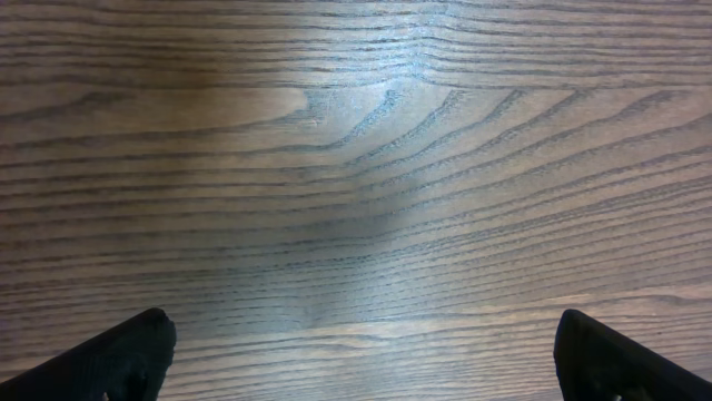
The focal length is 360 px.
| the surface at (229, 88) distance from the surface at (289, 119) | 3 cm |
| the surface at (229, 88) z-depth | 15 cm |
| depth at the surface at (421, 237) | 19 cm |
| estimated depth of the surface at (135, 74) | 15 cm |
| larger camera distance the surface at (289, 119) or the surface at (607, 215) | the surface at (607, 215) |
